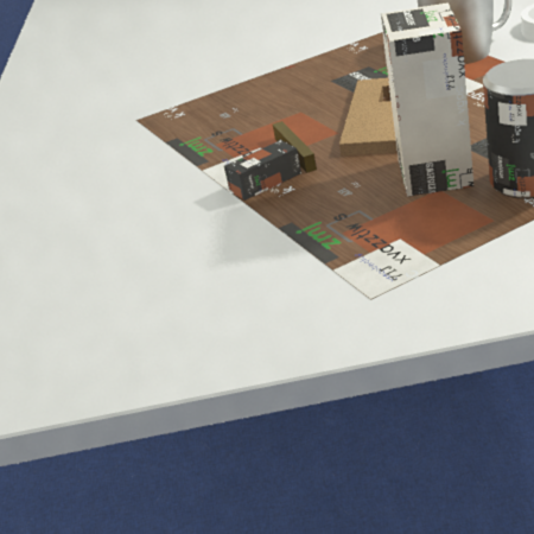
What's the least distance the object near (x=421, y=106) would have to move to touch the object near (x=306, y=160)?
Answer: 84 mm
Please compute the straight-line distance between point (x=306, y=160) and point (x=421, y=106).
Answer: 160 mm
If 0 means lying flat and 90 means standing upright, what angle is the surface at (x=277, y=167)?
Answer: 90°
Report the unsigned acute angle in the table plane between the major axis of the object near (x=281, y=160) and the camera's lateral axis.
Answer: 34°
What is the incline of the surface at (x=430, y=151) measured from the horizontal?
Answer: 90°
